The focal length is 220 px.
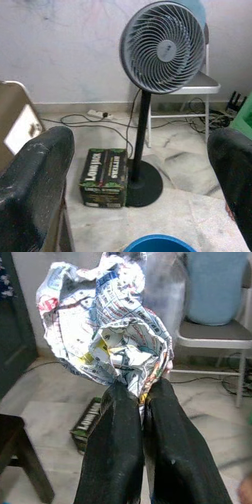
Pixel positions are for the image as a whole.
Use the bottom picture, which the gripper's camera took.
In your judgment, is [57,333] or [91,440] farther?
[57,333]

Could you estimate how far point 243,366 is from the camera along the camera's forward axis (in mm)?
1103

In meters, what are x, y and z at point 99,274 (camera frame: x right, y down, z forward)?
(-0.012, -0.048, 0.100)

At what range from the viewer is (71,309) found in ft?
0.34

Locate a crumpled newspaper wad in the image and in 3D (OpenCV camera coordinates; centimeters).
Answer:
(110,329), at (-0.6, -2.0, 8.9)

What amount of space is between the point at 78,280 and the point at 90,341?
32 mm

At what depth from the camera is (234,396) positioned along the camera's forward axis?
1.20 m

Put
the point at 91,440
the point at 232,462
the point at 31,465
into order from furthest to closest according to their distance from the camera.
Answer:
1. the point at 232,462
2. the point at 31,465
3. the point at 91,440

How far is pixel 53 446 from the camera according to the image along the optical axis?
3.126ft

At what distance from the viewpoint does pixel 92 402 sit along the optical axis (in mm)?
976

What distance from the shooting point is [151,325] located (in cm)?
9.0

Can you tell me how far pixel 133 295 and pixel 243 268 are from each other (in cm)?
120.2

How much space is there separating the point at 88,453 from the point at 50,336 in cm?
6.0

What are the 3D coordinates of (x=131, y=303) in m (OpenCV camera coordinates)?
(0.002, -0.033, 0.094)

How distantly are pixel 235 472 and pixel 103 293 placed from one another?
99.0cm

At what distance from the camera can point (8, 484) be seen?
0.84m

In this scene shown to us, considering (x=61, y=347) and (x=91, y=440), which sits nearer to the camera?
(x=91, y=440)

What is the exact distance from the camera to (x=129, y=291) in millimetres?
97
